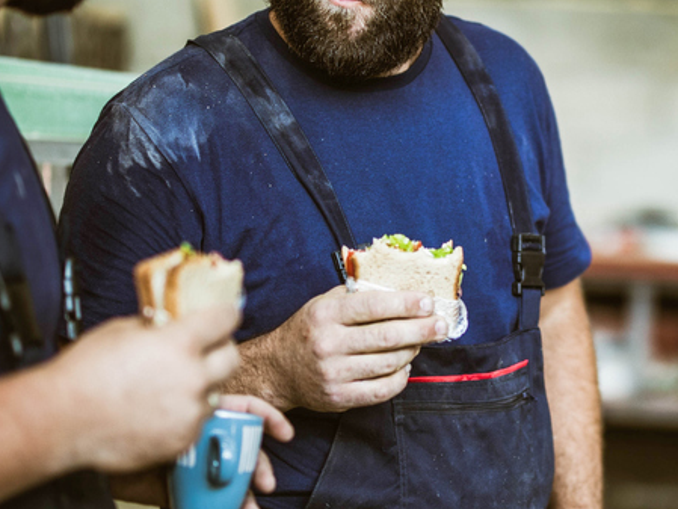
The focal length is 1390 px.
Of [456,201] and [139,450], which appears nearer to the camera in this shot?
[139,450]

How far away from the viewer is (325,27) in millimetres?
1821

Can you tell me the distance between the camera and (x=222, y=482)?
145 centimetres

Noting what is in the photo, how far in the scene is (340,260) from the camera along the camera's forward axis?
5.88 feet

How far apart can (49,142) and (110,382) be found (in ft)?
4.61

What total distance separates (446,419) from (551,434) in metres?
0.28

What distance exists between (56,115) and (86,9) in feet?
7.41

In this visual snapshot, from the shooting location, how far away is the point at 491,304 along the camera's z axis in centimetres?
191

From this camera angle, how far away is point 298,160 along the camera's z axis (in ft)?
5.89

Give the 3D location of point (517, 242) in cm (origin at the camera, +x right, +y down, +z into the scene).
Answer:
(25, -2, 193)

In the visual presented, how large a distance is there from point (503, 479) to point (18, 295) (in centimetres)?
80

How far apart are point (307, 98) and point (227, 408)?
1.80 ft

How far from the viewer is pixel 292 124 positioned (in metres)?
1.81

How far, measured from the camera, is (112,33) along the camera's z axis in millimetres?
4721

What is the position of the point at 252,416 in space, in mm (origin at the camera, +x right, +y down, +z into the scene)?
(-86, 166, 1462)

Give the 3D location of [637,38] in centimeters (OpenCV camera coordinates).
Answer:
(129, -94, 592)

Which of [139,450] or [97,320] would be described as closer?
[139,450]

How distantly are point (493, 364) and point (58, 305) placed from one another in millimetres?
710

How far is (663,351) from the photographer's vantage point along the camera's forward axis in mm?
5615

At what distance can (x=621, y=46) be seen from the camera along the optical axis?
5.93 m
